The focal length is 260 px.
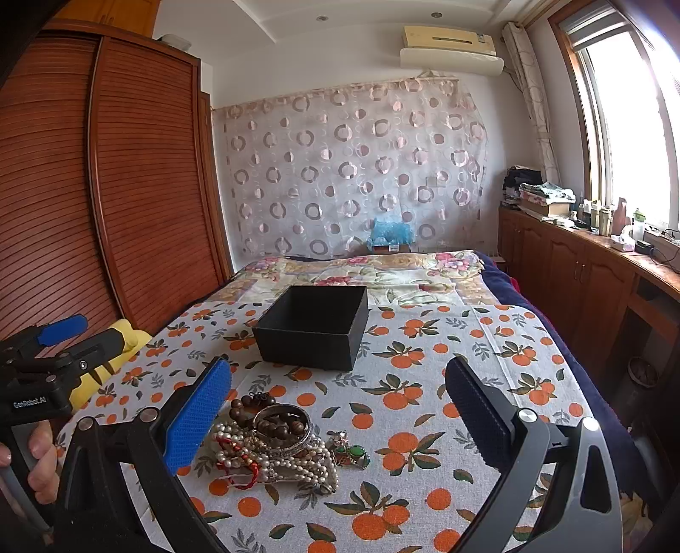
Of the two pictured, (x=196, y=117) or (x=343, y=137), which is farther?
(x=343, y=137)

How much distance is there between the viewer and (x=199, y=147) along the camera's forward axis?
1.145 metres

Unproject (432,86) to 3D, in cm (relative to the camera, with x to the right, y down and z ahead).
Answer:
(76.1, -162.8, 157.3)

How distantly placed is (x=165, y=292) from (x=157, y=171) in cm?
55.7

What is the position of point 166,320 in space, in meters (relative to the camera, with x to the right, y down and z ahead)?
(-0.771, 0.150, 0.983)

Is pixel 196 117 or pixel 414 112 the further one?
pixel 414 112

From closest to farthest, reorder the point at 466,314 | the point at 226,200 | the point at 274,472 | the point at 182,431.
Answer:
the point at 182,431 → the point at 274,472 → the point at 466,314 → the point at 226,200

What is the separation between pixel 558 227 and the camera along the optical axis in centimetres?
109.8

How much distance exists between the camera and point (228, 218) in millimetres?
2264

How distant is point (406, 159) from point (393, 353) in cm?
197.1

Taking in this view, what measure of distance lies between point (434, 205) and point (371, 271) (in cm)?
103.1

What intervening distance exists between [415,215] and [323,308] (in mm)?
1884

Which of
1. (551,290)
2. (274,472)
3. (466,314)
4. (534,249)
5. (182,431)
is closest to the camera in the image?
(182,431)

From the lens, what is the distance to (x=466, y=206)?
75.45 inches

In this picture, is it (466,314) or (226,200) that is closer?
(466,314)

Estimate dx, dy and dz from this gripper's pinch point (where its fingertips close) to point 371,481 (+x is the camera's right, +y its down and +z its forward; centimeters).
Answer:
(2.6, 12.7, 4.6)

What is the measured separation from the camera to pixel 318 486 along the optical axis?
6.90 inches

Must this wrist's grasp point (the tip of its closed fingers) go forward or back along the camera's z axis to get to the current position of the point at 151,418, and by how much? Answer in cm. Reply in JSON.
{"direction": "back", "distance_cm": 7.2}

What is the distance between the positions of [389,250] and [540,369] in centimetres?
176.3

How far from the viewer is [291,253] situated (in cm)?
233.5

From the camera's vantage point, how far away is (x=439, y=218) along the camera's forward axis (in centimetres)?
200.8

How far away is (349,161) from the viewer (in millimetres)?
1959

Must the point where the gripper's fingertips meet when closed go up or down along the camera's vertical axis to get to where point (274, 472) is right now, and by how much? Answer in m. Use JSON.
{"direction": "down", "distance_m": 0.121}

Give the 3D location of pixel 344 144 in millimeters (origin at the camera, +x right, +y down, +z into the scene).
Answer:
(51, -1150, 1904)

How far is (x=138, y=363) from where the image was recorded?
341mm

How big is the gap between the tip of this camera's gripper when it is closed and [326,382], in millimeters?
185

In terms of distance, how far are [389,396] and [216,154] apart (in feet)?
8.269
